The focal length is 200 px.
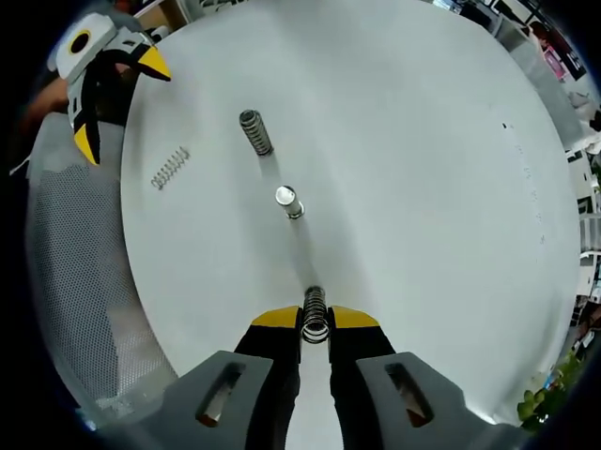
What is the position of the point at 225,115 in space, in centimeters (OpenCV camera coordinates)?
(-8.4, -10.8, 17.1)

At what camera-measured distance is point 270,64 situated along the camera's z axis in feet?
0.586

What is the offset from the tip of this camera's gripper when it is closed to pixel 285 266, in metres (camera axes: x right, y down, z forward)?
(-0.022, -0.026, 0.029)

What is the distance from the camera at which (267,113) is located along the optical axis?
170mm

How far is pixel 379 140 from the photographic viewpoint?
165 millimetres

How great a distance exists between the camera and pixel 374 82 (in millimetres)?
173

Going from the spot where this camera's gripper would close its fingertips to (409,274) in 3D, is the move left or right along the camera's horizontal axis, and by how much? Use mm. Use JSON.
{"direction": "right", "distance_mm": 84}

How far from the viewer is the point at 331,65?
0.177 metres

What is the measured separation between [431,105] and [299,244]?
217mm

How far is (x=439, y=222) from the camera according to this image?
0.156 m

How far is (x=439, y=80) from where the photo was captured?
176mm

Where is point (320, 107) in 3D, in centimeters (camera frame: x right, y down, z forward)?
(1.2, -11.0, 16.9)

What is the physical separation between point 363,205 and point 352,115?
0.089 metres

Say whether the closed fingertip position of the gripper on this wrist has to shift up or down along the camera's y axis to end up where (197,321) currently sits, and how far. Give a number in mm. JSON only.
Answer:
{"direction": "down", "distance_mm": 33}

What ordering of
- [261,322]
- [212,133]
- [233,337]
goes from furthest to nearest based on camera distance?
1. [212,133]
2. [233,337]
3. [261,322]

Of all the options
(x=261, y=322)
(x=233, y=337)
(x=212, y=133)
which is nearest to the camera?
(x=261, y=322)

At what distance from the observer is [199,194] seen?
16.2 cm

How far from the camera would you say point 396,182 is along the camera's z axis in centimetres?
16.0

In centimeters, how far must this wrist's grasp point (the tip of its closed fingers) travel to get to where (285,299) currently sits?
3.4

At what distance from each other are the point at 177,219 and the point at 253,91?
0.153m

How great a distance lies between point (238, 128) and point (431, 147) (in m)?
0.192

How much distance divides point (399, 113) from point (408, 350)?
0.237 meters

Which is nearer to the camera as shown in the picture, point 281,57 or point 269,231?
point 269,231

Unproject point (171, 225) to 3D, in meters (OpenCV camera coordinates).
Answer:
(-0.132, 0.004, 0.160)

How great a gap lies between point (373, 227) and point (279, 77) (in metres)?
0.185

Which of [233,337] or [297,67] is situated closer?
[233,337]

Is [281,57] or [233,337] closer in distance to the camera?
[233,337]
